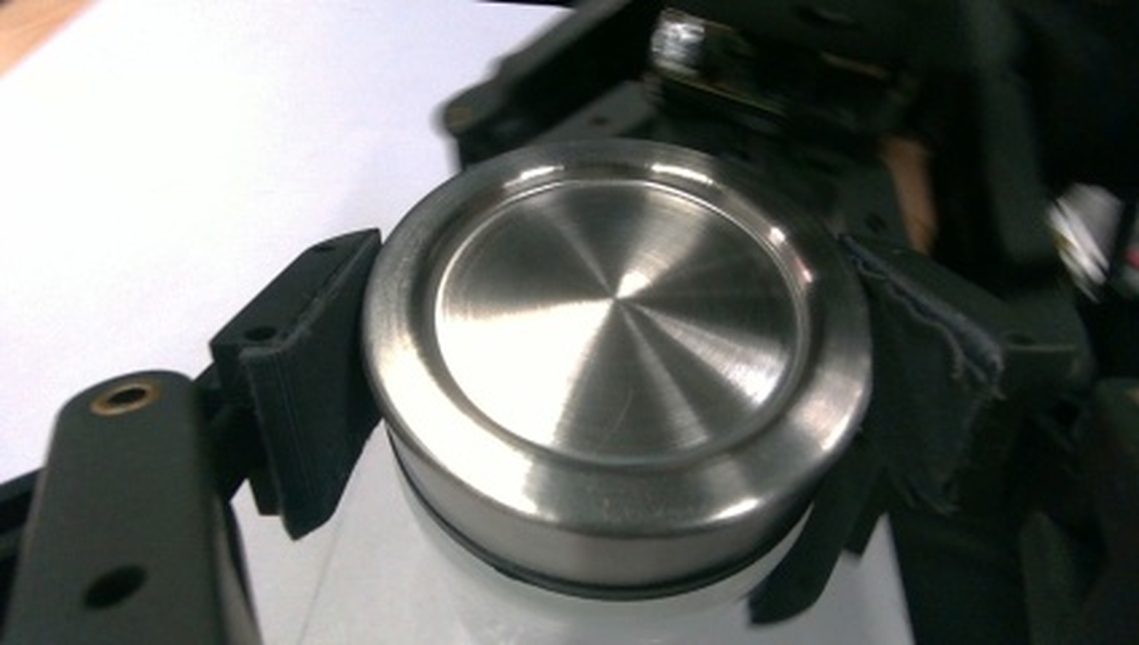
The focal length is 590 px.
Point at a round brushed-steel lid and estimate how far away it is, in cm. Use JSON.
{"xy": [619, 339], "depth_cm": 8.4}
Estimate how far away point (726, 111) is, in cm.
12.2
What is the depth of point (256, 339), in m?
0.077
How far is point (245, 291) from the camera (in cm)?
27.2
